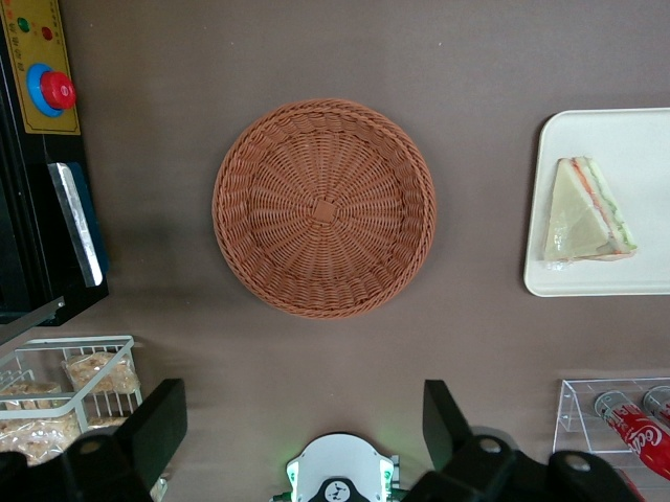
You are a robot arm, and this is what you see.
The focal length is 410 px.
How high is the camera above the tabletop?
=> Approx. 0.578 m.
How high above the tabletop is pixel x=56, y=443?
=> Approx. 0.173 m.
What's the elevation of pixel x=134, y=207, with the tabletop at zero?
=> Approx. 0.000 m.
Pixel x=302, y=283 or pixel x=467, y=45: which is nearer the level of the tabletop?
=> Pixel x=467, y=45.
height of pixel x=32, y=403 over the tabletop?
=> Approx. 0.154 m.
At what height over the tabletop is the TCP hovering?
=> Approx. 0.439 m.
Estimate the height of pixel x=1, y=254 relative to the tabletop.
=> Approx. 0.153 m.
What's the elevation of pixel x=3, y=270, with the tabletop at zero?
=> Approx. 0.154 m.
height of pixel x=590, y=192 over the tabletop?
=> Approx. 0.045 m.
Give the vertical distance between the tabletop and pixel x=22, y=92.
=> Approx. 0.109 m.
